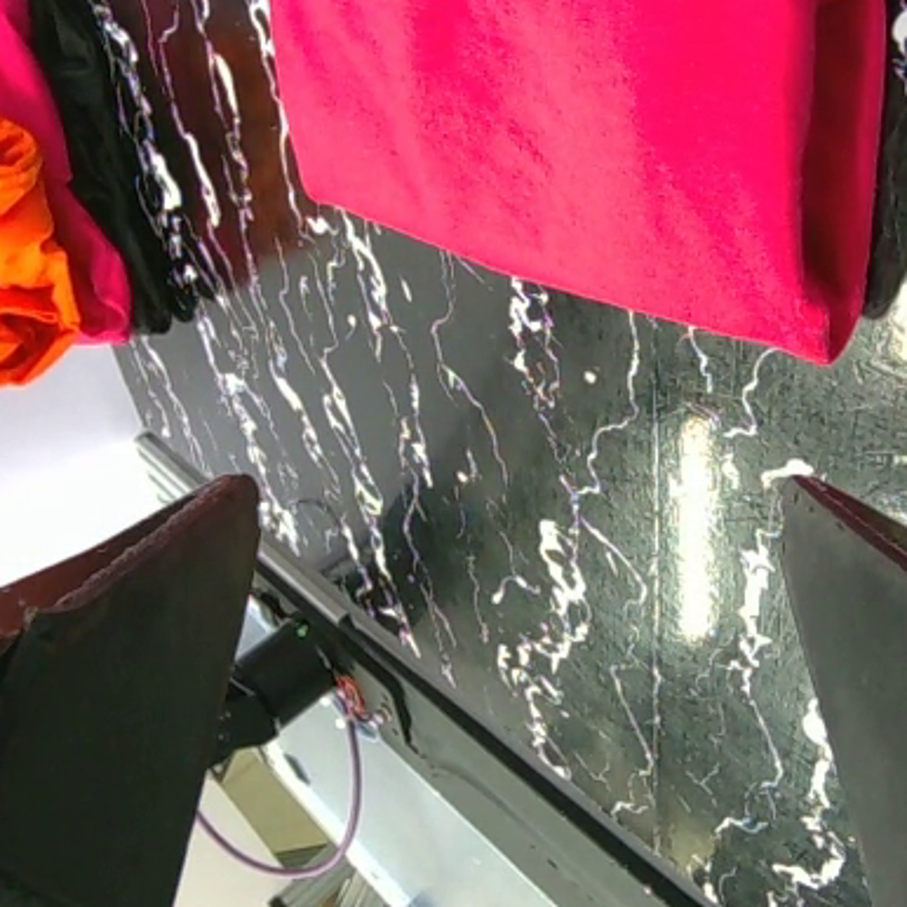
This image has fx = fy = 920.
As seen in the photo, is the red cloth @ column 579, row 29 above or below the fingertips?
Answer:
above
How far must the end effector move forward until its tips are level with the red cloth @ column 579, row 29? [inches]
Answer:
4.4 in
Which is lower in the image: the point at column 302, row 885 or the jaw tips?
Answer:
the point at column 302, row 885
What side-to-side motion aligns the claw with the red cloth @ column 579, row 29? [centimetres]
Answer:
1.5 cm to the right
